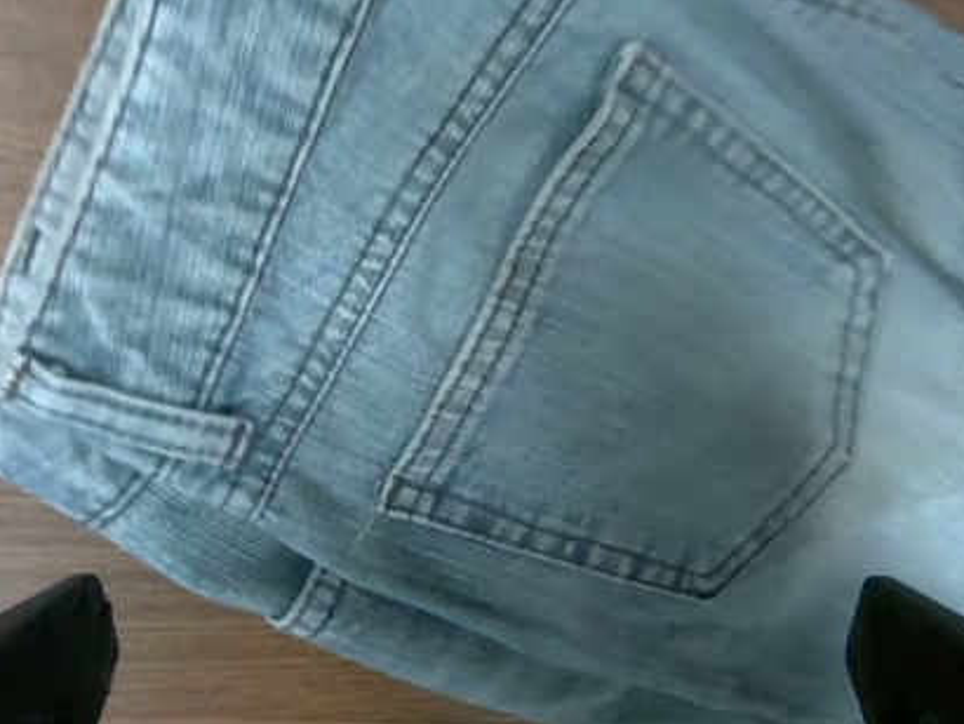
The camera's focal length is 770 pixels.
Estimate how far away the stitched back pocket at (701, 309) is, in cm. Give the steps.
True size ≈ 12.5 cm
Opposite edges: (568, 563), (780, 160)
Size in pixels = √((780 - 568)² + (563 - 160)²) = 455 px
Depth = focal length × true size / size in pixels = 770 × 12.5 / 455 = 21.2 cm
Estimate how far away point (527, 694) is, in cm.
22.8
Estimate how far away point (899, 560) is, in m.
0.275
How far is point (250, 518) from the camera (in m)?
0.183
